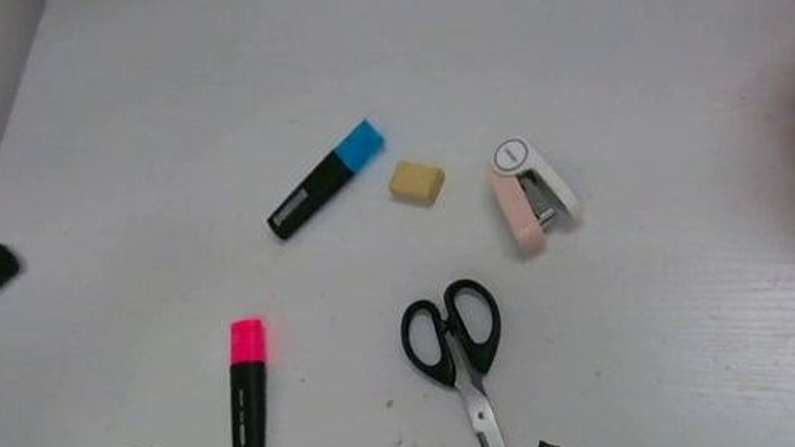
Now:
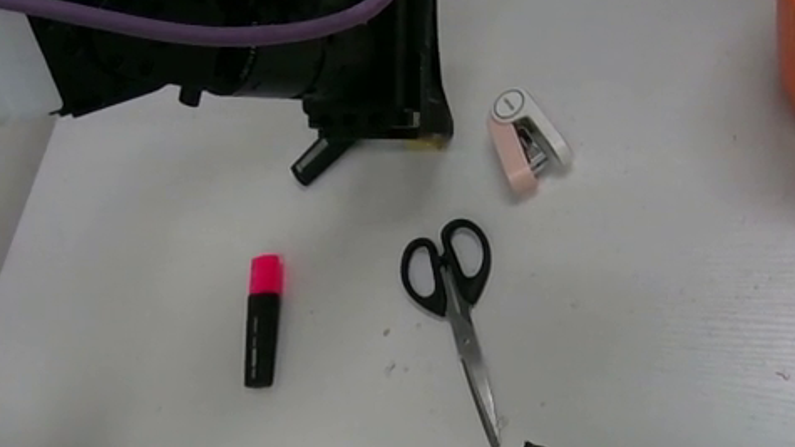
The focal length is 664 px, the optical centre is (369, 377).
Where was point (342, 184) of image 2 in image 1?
[326, 240]
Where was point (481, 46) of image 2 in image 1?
[469, 88]
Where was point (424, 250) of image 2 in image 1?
[425, 313]
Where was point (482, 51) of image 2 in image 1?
[471, 94]
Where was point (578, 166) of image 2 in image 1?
[589, 220]
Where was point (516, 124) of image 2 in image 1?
[520, 177]
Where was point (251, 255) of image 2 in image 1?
[231, 320]
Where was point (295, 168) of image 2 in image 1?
[272, 220]
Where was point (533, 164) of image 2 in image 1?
[541, 220]
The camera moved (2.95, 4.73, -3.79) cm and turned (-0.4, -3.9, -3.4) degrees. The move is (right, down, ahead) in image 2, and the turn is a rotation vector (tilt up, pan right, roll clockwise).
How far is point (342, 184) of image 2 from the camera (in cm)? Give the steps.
In image 1: (326, 240)
Lens distortion: small
With the camera's turn undone = (326, 240) rotated by (0.4, 3.9, 3.4) degrees = (380, 234)
Shift in y = 234 - 184 = 50 px
Pixels from centre = 234 - 377 = -143 px
Depth = (focal length · move down - pixels from centre · move ahead) / shift = (664 · 4.73 - (-143) · (-3.79)) / 50 = (3140.72 - 541.97) / 50 = 2598.75 / 50 = 52.0 cm
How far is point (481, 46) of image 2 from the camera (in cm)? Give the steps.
In image 1: (469, 88)
Lens distortion: small
With the camera's turn undone = (469, 88) rotated by (0.4, 3.9, 3.4) degrees = (534, 86)
Shift in x = 534 - 481 = 53 px
Pixels from centre = 534 - 369 = 165 px
Depth = (focal length · move right - pixels from centre · move ahead) / shift = (664 · 2.95 - 165 · (-3.79)) / 53 = (1958.8 - (-625.35)) / 53 = 2584.15 / 53 = 48.8 cm
